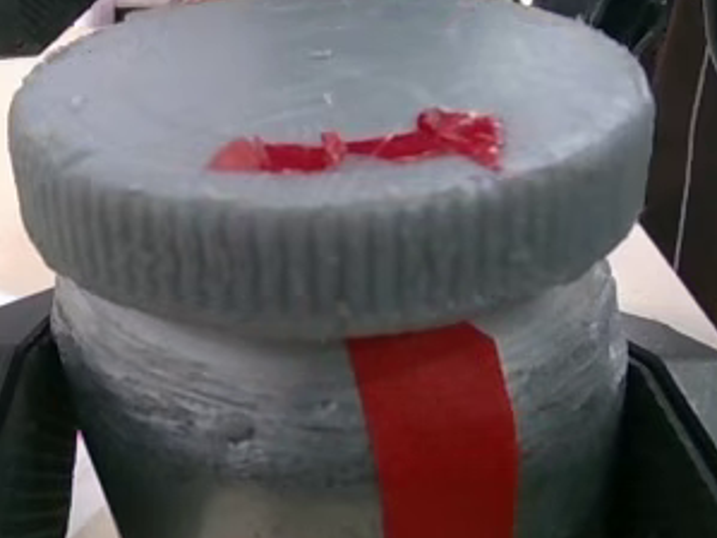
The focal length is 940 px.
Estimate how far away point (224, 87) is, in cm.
7.6
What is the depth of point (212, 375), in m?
0.065
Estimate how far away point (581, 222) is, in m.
0.063
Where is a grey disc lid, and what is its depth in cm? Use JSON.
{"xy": [365, 246], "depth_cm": 5.9}
